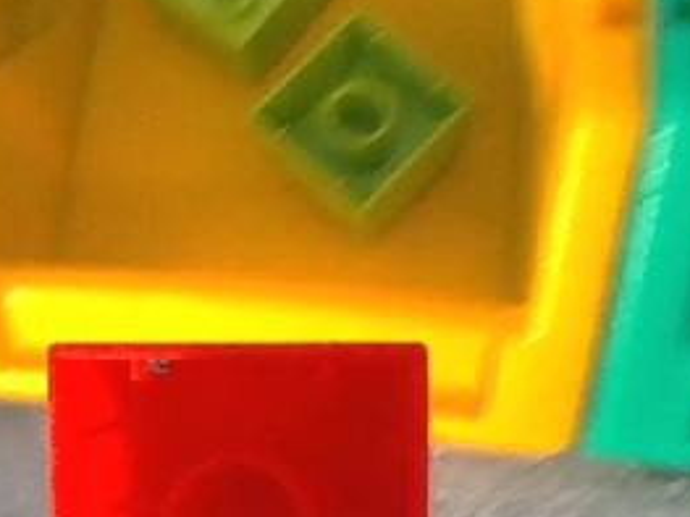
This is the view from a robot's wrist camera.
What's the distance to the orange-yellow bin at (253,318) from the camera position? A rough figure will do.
176 millimetres.

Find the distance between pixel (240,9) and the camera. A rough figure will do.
213 millimetres.

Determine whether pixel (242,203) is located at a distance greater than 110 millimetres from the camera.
Yep.

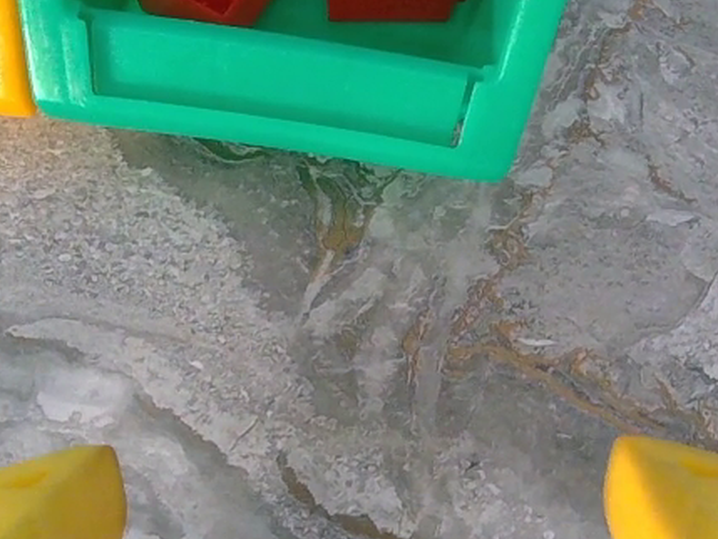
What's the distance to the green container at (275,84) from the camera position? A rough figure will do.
155 millimetres.

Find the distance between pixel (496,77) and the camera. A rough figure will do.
149 millimetres.

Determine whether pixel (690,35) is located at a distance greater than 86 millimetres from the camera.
Yep.

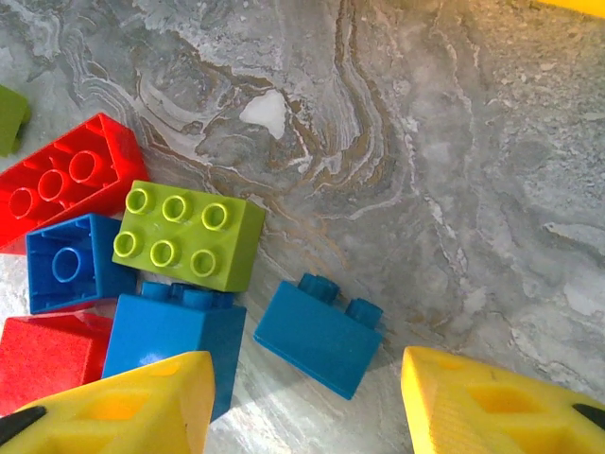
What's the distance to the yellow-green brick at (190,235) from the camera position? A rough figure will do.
127 millimetres.

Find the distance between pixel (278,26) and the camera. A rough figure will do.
156 millimetres.

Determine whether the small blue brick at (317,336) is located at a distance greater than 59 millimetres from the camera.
Yep.

